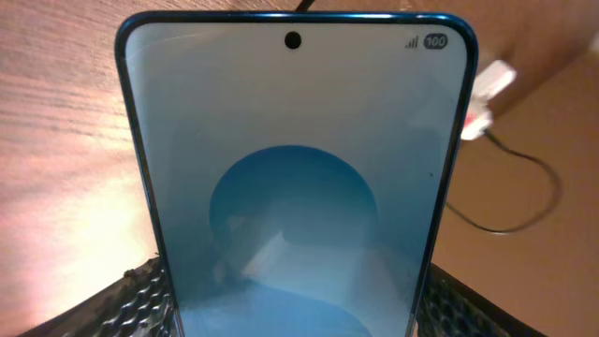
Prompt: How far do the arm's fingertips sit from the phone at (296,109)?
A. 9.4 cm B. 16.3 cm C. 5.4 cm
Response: C

